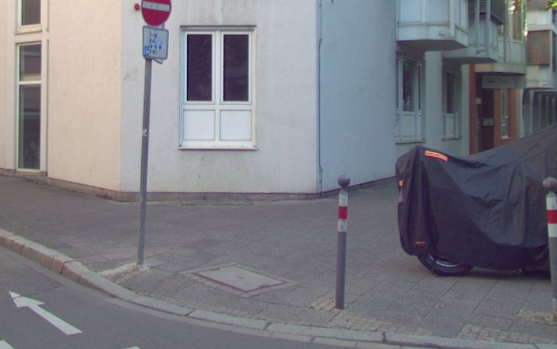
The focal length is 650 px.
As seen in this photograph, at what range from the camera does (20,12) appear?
15.3 m

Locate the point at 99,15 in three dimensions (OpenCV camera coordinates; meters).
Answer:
(-3.31, -2.84, 11.48)

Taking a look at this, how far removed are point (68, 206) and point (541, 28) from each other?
103 feet

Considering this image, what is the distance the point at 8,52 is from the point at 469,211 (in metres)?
12.7

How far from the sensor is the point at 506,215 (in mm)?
6574

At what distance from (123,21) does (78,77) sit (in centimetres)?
199

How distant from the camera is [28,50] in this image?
707 inches

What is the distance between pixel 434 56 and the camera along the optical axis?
62.2 ft

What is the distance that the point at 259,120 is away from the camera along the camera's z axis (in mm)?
11374

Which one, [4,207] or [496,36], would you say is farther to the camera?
[496,36]

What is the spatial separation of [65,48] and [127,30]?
2522 mm

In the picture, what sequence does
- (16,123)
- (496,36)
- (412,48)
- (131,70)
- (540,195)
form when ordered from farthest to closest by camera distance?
(496,36), (412,48), (16,123), (131,70), (540,195)

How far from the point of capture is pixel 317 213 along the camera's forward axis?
10058 millimetres

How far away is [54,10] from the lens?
13.1 metres

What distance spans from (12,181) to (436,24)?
10.7 metres

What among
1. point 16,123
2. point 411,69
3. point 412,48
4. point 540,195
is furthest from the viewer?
point 411,69

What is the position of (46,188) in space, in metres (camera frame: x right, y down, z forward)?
(-4.97, 0.33, 13.44)

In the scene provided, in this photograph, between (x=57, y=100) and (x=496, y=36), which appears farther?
(x=496, y=36)

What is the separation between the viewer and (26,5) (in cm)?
1674

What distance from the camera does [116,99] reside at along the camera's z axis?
11.1m

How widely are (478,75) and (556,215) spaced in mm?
20915

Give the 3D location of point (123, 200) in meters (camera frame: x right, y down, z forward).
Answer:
(-2.69, 0.47, 11.08)

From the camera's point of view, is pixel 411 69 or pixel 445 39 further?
pixel 411 69
